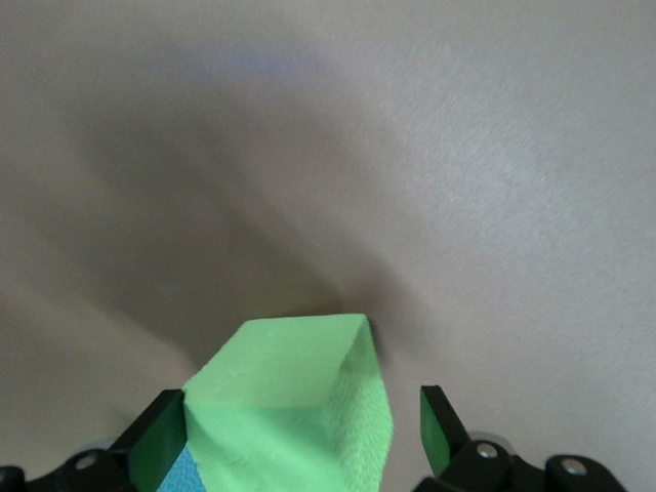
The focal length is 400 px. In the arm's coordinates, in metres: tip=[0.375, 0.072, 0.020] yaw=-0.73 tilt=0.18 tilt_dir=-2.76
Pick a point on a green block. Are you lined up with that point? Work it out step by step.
Green block: at (288, 412)
Spot straight below the gripper: (304, 392)
Error right in the image ~ 0.001 m
Error up in the image ~ 0.020 m, after correcting for the viewing angle (in raw pixels, the point is below the landing spot)
Image right, in the arm's axes = (cos(yaw), sin(yaw)) = (cos(-0.73), sin(-0.73)) = (0.745, -0.667)
Image up, in the arm's axes = (-sin(yaw), cos(yaw)) = (0.667, 0.745)
Move = error right * image right + error up * image up = 0.001 * (0.745, -0.667) + 0.020 * (0.667, 0.745) = (0.014, 0.014) m
New position = tip + move = (0.375, 0.072) + (0.014, 0.014) = (0.389, 0.086) m
Distance to move = sqrt(0.014**2 + 0.014**2) = 0.01980 m
Lined up (within 0.02 m)? 0.01980 < 0.02, so yes
